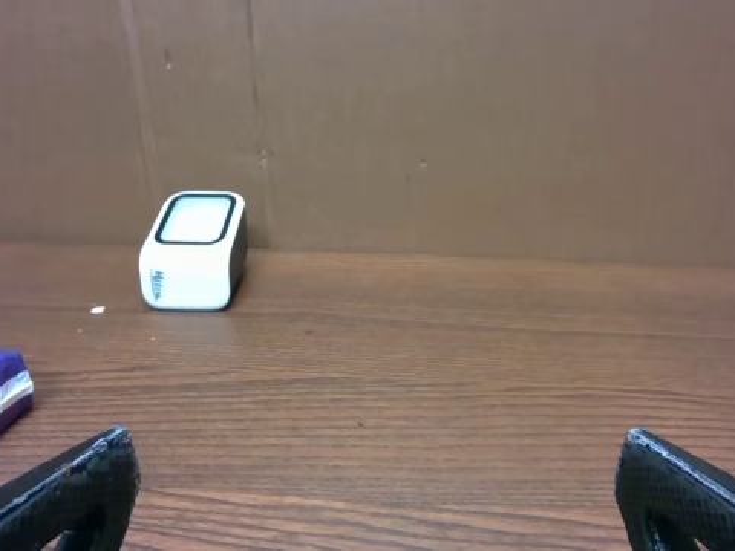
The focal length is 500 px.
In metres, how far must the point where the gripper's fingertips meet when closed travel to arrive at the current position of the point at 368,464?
0.248

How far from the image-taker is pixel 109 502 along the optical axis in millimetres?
87

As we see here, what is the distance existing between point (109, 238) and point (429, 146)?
1.443ft

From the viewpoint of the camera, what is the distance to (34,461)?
32.7 cm

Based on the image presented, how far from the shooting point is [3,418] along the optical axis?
344mm

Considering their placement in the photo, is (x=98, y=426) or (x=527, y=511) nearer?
(x=527, y=511)

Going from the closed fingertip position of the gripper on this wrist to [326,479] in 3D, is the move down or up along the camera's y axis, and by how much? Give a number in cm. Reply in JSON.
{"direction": "down", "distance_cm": 9.5}

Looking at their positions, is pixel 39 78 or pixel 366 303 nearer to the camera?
pixel 366 303

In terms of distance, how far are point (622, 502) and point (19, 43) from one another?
0.725 meters

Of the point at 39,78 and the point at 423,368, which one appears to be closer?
the point at 423,368

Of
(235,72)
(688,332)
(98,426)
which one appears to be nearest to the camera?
(98,426)

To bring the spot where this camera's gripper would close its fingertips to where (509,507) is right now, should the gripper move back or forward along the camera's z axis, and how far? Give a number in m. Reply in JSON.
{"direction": "forward", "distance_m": 0.201}

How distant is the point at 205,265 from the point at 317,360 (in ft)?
0.496

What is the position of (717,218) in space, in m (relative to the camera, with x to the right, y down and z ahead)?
(0.425, -0.070, 0.593)

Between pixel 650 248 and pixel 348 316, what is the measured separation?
39.8cm

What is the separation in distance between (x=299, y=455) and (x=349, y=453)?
3.4 cm

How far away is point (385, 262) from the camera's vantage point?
61.8 cm

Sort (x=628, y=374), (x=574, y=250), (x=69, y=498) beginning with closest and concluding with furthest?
1. (x=69, y=498)
2. (x=628, y=374)
3. (x=574, y=250)

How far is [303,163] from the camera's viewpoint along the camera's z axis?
0.604 meters

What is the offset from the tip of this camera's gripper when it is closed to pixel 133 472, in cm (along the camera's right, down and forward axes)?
(-4.7, 0.4, 0.3)

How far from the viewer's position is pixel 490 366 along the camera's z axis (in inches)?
16.68

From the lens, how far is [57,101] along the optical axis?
1.952ft

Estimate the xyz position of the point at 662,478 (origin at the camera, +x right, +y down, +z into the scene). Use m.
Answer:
(0.048, 0.033, 0.079)

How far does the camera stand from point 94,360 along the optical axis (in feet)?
1.403

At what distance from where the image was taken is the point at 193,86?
1.886ft

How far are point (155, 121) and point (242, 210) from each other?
0.174 meters

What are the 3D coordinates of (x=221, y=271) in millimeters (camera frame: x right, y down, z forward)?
(-143, -4, 489)
